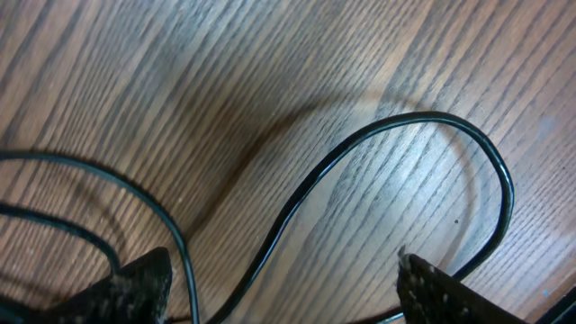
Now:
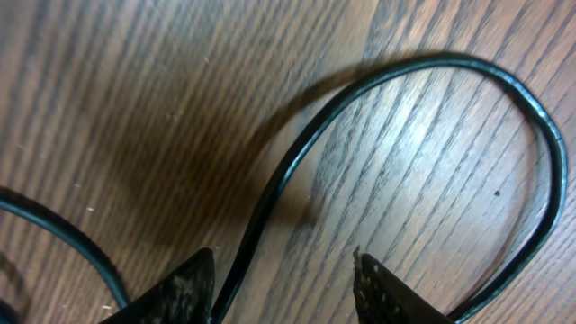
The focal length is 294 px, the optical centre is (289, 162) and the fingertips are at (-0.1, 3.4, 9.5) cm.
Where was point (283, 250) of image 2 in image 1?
[301, 244]
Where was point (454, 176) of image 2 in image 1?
[426, 206]
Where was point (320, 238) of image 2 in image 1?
[329, 238]
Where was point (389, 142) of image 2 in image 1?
[383, 178]
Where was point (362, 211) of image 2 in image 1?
[360, 223]
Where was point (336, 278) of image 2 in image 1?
[335, 270]
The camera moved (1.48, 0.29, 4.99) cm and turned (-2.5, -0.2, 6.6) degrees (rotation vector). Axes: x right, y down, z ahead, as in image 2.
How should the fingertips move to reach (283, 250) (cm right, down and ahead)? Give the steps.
Match in image 1: (301, 244)
Lens distortion: small
Without the rotation = (301, 244) rotated by (2.5, 0.2, -6.6) degrees = (310, 228)
Shift in x = 310 − 283 = 27 px
Pixels from centre = 310 − 289 = 21 px
Depth = (focal length × move right − pixels from centre × move ahead) / shift = (294 × 1.48 − 21 × 4.99) / 27 = (435.12 − 104.79) / 27 = 330.33 / 27 = 12.2 cm
Right of the camera = (x − centre x) × depth / focal length = (283 − 289) × 12.2 / 294 = -0.2 cm
Down from the camera = (y − centre y) × depth / focal length = (250 − 162) × 12.2 / 294 = 3.7 cm
From the fingertips = (right, down, depth) − fingertips = (-0.2, 3.7, 12.2) − (-0.1, 3.4, 9.5) = (-0.1, 0.3, 2.7) cm
Would the fingertips close on that exact spot? no
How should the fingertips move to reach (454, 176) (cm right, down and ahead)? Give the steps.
Match in image 1: (426, 206)
Lens distortion: small
Without the rotation = (426, 206) rotated by (2.5, 0.2, -6.6) degrees = (430, 177)
Shift in x = 430 − 454 = -24 px
Pixels from centre = 430 − 289 = 141 px
Depth = (focal length × move right − pixels from centre × move ahead) / shift = (294 × 1.48 − 141 × 4.99) / (-24) = (435.12 − 703.59) / (-24) = -268.47 / (-24) = 11.2 cm
Right of the camera = (x − centre x) × depth / focal length = (454 − 289) × 11.2 / 294 = 6.3 cm
Down from the camera = (y − centre y) × depth / focal length = (176 − 162) × 11.2 / 294 = 0.5 cm
From the fingertips = (right, down, depth) − fingertips = (6.3, 0.5, 11.2) − (-0.1, 3.4, 9.5) = (6.4, -2.9, 1.7) cm
Would the fingertips close on that exact spot? no
